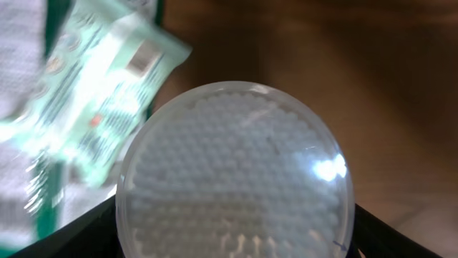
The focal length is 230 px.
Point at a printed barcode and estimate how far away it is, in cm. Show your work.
Location: (144, 60)
Edge pixels: (134, 73), (153, 45)
Size in pixels = sqrt((153 - 134)^2 + (73 - 45)^2) = 34 px
True size: about 2.7 cm
Depth = focal length * true size / size in pixels = 230 * 2.7 / 34 = 18.3 cm
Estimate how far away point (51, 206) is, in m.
0.192
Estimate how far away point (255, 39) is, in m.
0.206
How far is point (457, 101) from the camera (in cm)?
23.0
